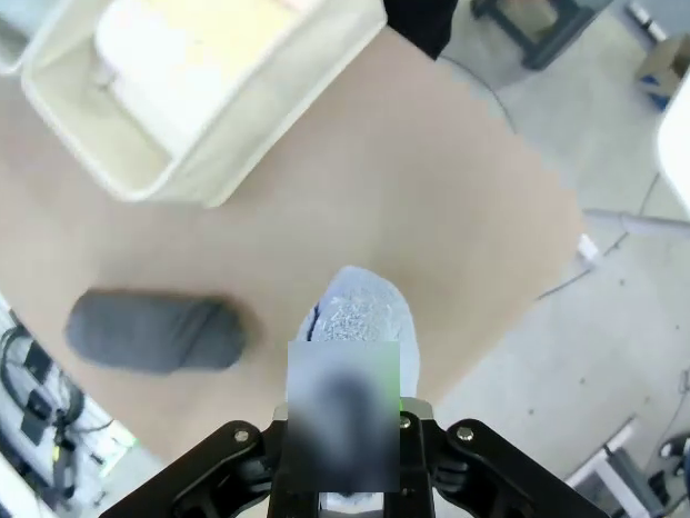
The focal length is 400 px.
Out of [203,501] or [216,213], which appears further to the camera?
[216,213]

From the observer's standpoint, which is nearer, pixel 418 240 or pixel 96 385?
pixel 418 240

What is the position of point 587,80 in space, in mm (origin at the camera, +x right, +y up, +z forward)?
(867, 647, 1170)

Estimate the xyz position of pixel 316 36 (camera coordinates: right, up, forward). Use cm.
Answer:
(-2.2, 16.8, 27.2)

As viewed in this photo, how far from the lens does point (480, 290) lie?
16.08 inches

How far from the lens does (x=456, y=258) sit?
405 millimetres

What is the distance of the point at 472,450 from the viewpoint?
0.091 m

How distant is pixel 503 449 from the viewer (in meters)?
0.090

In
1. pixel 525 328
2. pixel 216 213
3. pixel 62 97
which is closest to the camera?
pixel 62 97

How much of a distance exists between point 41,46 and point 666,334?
198.1 cm

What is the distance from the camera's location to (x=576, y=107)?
3.903 ft

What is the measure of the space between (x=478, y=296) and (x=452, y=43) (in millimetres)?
1107

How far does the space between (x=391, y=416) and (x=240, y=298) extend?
351 mm

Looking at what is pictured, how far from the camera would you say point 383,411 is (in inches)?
3.79

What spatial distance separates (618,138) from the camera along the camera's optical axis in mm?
1193

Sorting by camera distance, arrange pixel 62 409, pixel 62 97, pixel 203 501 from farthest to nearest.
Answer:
pixel 62 409 > pixel 62 97 > pixel 203 501

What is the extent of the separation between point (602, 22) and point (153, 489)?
175.6cm

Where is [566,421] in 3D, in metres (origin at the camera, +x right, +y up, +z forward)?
(0.887, -0.647, 1.360)

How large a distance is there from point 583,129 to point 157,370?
144.0cm

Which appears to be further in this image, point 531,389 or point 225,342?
point 531,389

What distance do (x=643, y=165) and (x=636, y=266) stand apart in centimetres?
38.7

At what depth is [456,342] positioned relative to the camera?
1.373ft

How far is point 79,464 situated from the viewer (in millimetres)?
641
